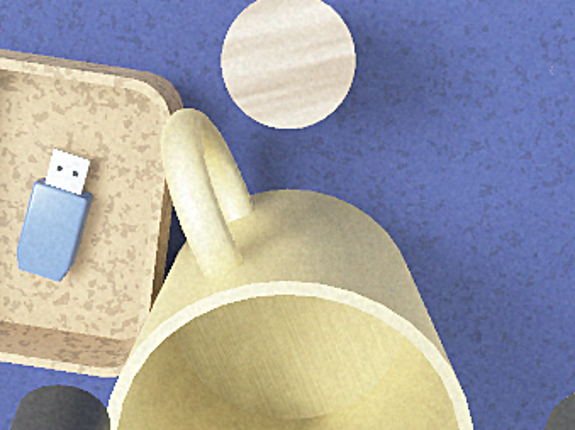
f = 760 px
> Checking: how far is the plug at (x=56, y=217) from my camera right now (millimetres)? Leave out the unit.
238
> What is the distance between the cylinder at (x=289, y=60) and the spot at pixel (x=569, y=33), measured point to point (millimetres)? Leave out the unit.
102
> Please determine whether the mug at (x=284, y=395) is closer to the camera than the cylinder at (x=289, y=60).
No
> How far off is the mug at (x=284, y=395) from the plug at (x=56, y=217) (millimetres)? Leave out the unit.
97
> At what distance from the camera does the spot at pixel (x=85, y=366) appear (millimetres)? Leave out the unit.
236
> Q: distance between the spot at pixel (x=148, y=22) and the spot at pixel (x=535, y=215) (millimetres)? Leave out the unit.
137
> What's the distance from my viewpoint to the spot at pixel (x=535, y=215) (millimetres)? Leave out the unit.
248
